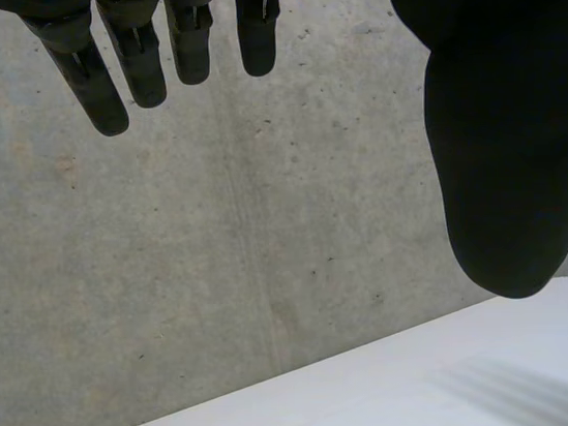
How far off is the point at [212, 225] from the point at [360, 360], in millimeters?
Straight line: 331 millimeters.

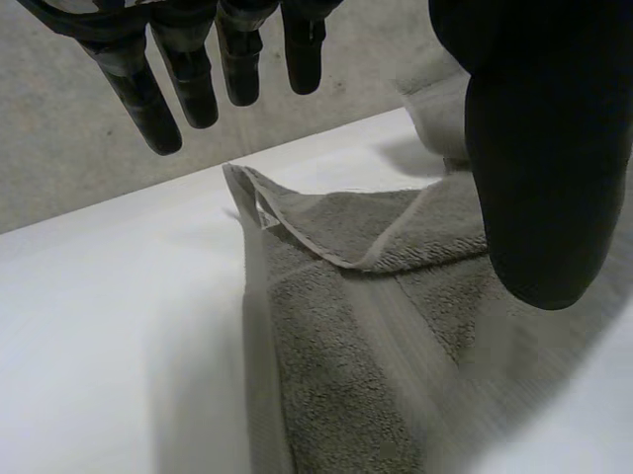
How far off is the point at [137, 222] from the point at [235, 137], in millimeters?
Straight line: 268 millimeters.

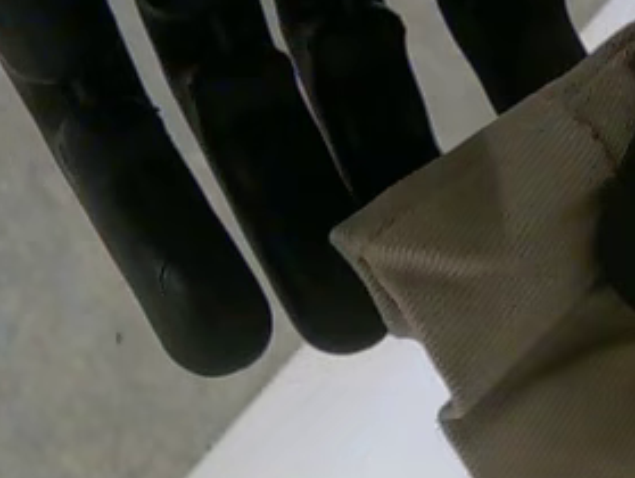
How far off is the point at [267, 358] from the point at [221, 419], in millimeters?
Straight line: 55 millimeters.

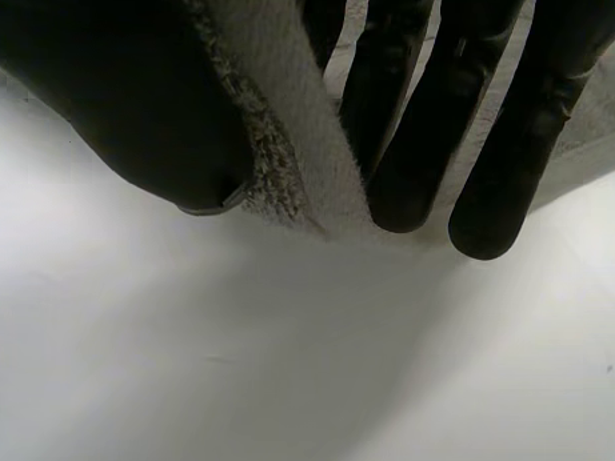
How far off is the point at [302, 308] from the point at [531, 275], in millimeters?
Straight line: 104 millimeters.

